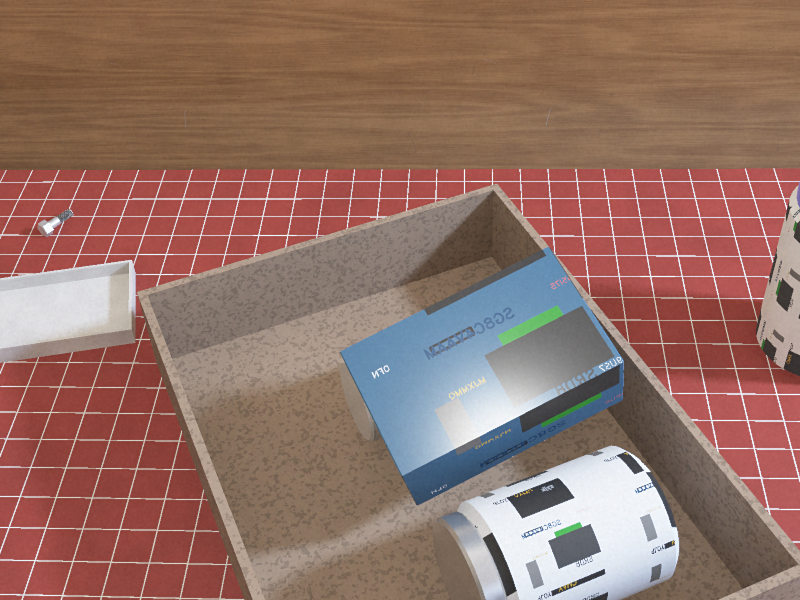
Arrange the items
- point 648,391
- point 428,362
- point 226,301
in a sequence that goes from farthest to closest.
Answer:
1. point 226,301
2. point 648,391
3. point 428,362

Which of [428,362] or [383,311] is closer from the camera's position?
[428,362]

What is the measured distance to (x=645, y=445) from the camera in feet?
2.533

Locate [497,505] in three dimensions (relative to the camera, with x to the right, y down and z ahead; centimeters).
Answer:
(5.8, 12.2, 65.1)

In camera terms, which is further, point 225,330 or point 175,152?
point 175,152

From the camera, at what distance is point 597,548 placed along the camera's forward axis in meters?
0.638

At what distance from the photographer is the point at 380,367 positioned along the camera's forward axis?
2.273ft

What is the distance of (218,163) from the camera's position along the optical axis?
1.163 m

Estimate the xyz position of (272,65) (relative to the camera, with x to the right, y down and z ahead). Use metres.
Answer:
(-0.125, -0.229, 1.077)

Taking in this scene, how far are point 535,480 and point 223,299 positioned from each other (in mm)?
305

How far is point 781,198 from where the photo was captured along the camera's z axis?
3.246 feet

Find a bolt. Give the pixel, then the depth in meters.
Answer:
(53, 223), 0.989 meters

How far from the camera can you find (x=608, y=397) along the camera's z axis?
0.705m

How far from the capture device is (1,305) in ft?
3.022

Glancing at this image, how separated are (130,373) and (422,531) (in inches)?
10.82

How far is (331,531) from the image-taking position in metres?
0.745

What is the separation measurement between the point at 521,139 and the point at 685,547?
0.519 m

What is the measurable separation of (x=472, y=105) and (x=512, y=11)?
0.109m
